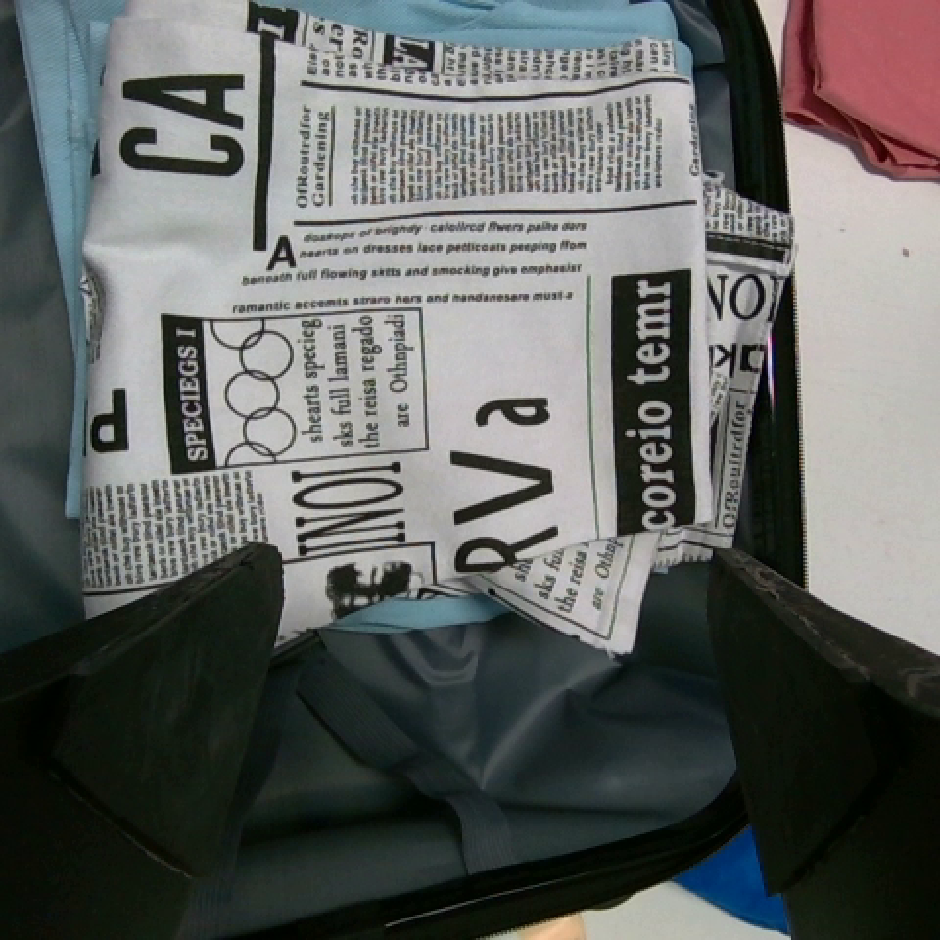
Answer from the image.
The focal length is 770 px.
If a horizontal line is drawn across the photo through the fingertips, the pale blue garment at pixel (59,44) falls above it.
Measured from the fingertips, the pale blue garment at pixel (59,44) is 27.4 cm away.
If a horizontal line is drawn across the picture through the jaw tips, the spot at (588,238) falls above it.
